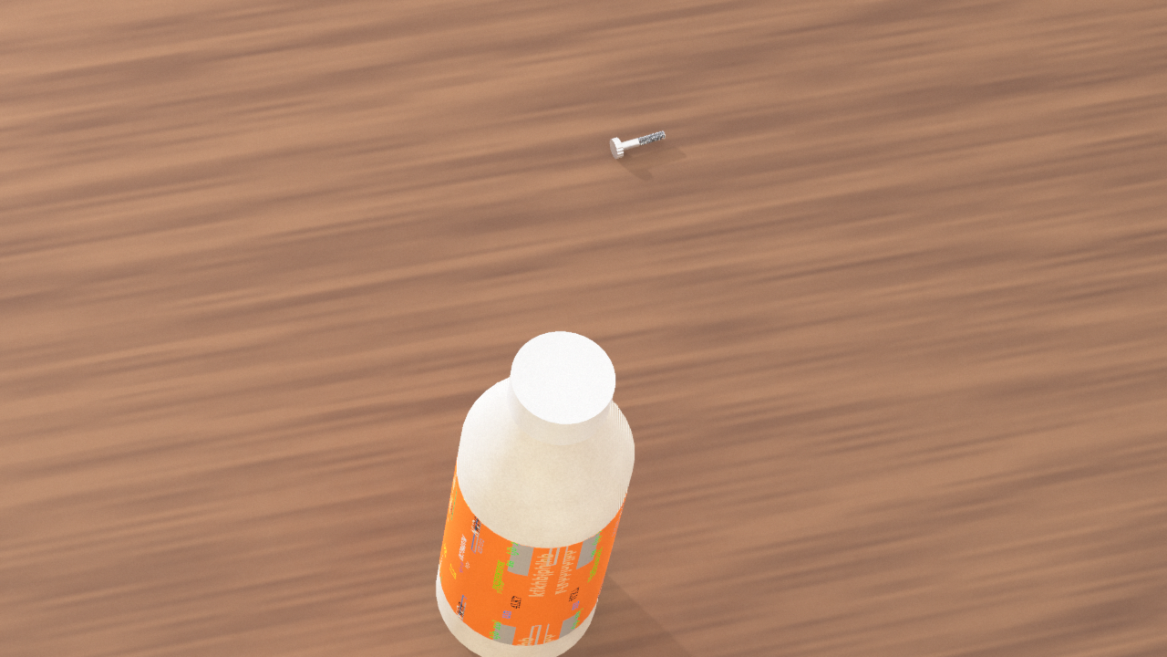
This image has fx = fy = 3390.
<question>depth of the bottle @ <535, 502>
Roughly is fine.</question>
<answer>Roughly 98 cm.</answer>
<question>what is distance of the bolt @ <633, 143> to the camera
Roughly is fine.</question>
<answer>117 cm.</answer>
<question>Measure how far the bolt @ <633, 143> and the bottle @ <535, 502> are from each other. Roughly is fine.</question>
<answer>Straight line: 22 cm.</answer>
<question>What's the z-distance of the spot at pixel <589, 328> from the camera? Roughly is fine.</question>
<answer>Its depth is about 114 cm.</answer>
